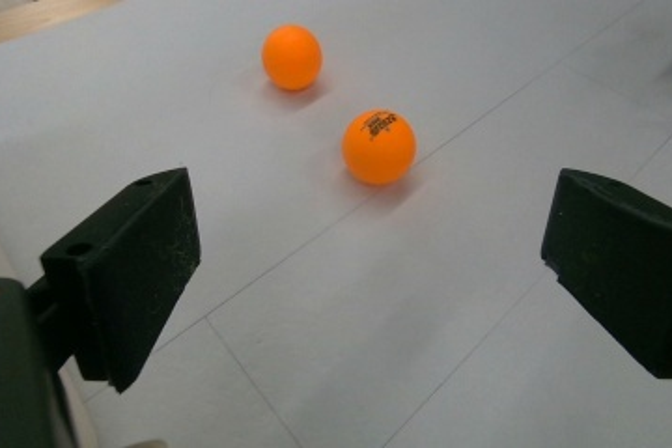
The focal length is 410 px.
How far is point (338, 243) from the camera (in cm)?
20.8
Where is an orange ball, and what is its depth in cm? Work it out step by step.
Position in the image: (292, 49)
Endpoints: (292, 25), (292, 88)
Size in the image = 88 - 25 = 63 px
Actual size ≈ 3.9 cm
Depth = focal length × actual size / size in the image = 410 × 3.9 / 63 = 25.4 cm
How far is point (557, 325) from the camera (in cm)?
18.4
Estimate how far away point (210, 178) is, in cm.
23.3
